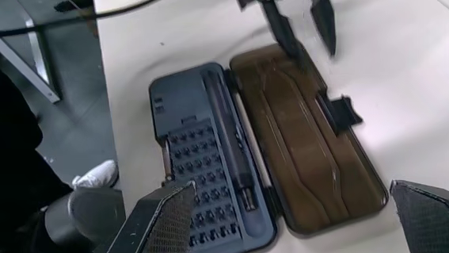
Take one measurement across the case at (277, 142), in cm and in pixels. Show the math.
Real span ≈ 17.8 cm
Endpoints: (166, 177), (358, 117)
Span in the image = √((358 − 166)² + (177 − 117)²) = 201 px
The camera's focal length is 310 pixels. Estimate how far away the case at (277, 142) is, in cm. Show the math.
Depth = focal length × real span / span in the image = 310 × 17.8 / 201 = 27.5 cm
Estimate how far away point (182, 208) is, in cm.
8.9
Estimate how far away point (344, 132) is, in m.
0.27
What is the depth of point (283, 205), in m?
0.25
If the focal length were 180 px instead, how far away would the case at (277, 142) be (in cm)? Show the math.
Depth = focal length × real span / span in the image = 180 × 17.8 / 201 = 15.9 cm
